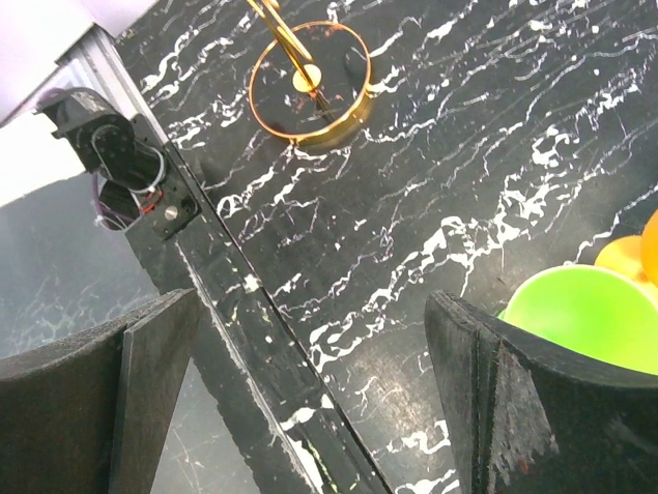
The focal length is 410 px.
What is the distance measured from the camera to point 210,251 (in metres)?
0.507

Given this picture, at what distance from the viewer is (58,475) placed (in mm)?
72

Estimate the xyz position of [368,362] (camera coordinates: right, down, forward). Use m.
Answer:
(0.040, 0.119, 0.415)

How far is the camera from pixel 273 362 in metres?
0.450

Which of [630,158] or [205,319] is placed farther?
[205,319]

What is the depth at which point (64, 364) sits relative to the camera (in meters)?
0.077

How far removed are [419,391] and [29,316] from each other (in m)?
0.557

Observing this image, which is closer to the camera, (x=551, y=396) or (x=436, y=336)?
(x=551, y=396)

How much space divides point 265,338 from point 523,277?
277 mm

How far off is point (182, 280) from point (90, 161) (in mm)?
169

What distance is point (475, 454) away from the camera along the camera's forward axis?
0.101 m

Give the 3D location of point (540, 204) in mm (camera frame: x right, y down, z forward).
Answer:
(206, -41, 394)

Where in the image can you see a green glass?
(578, 309)

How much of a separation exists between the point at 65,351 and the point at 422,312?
360 millimetres

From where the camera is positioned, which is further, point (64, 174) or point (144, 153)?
point (144, 153)

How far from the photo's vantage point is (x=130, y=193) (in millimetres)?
566

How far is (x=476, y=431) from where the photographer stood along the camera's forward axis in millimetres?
100

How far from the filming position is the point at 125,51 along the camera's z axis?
2.077ft
